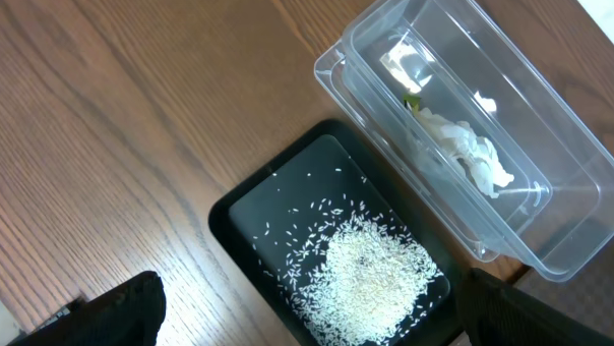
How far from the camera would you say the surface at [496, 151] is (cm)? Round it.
Roughly 42 centimetres
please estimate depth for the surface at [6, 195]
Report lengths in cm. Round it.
Roughly 37 centimetres
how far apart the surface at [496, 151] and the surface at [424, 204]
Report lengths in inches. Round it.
Roughly 5 inches
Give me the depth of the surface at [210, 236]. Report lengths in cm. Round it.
Roughly 38 centimetres
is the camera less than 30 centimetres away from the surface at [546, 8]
No
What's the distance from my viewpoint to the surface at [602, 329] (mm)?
Roughly 417 millimetres
